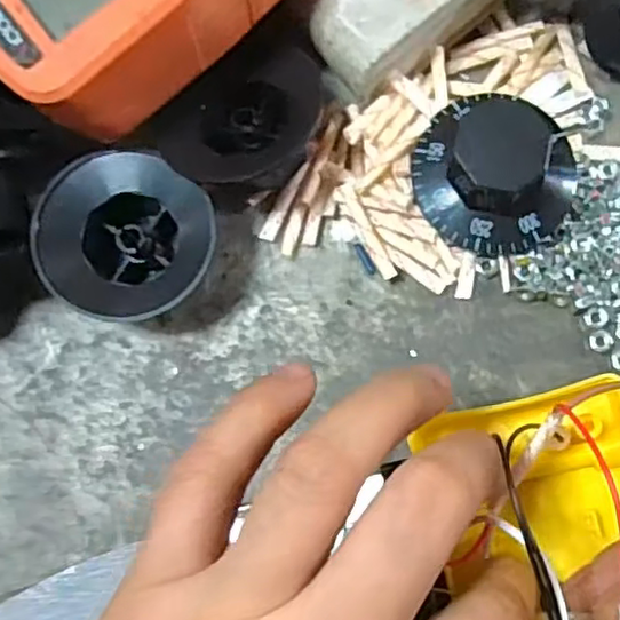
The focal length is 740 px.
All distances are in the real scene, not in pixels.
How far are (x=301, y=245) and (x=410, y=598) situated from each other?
4.99 inches

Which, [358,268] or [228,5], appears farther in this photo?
[358,268]

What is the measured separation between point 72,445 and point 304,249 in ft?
0.295

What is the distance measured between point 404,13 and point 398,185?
1.87 inches

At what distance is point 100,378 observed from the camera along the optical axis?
0.780 ft

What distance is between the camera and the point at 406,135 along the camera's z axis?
0.227 metres

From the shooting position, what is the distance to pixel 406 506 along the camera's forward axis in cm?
13.5

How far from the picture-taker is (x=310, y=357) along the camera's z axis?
228 mm

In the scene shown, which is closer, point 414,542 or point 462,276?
point 414,542

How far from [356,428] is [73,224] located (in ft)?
0.388

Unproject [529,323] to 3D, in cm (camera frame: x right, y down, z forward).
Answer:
(6.7, 0.4, 22.1)

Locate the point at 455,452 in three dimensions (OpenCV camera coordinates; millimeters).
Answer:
(29, 29, 144)

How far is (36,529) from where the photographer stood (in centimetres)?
23.0

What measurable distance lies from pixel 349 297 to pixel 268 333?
0.027 m

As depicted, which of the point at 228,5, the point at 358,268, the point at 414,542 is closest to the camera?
the point at 414,542

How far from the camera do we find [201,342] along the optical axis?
235 millimetres

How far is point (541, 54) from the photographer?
235 mm

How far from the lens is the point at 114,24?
198 millimetres

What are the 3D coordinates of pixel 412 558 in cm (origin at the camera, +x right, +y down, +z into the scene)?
(1.9, 4.6, 13.3)

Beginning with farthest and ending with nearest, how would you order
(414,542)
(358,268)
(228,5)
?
(358,268)
(228,5)
(414,542)

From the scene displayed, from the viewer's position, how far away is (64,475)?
0.232m
